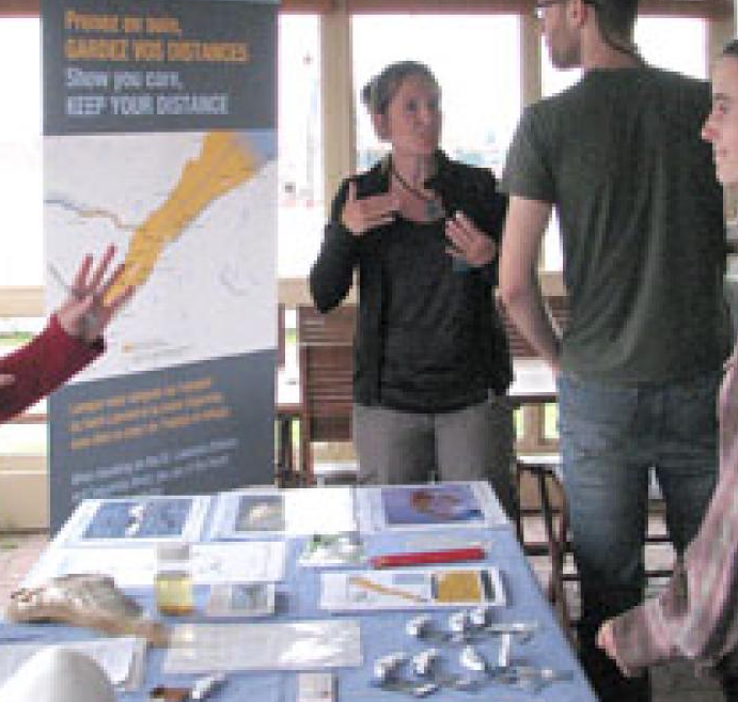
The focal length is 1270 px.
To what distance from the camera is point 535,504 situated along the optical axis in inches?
232

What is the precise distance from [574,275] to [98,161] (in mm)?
1413

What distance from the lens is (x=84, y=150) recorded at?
329 centimetres

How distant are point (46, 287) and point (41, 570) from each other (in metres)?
1.25

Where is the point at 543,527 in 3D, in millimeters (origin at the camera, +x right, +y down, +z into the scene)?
(762, 772, 5586)

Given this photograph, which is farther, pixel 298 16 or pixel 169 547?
pixel 298 16

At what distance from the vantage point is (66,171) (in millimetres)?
3254

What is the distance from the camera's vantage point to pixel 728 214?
5865mm

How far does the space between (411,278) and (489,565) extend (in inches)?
40.2

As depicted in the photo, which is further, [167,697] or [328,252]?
[328,252]

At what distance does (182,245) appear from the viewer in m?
3.47

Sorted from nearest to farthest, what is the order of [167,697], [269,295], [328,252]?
[167,697]
[328,252]
[269,295]

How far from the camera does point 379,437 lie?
9.76ft

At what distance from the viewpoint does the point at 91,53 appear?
10.8 feet

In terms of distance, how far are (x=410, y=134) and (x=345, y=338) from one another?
2.28 meters

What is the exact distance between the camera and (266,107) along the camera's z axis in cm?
366

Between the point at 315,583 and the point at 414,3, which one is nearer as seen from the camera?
the point at 315,583

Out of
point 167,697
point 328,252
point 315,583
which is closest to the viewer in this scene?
point 167,697

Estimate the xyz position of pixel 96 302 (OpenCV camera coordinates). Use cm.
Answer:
(-47, -8, 217)

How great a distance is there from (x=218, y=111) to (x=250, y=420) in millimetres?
901

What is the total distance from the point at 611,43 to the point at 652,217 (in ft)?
1.13

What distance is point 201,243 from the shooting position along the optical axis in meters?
3.51

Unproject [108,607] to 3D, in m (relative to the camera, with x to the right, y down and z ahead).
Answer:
(-0.39, 0.38, 1.89)
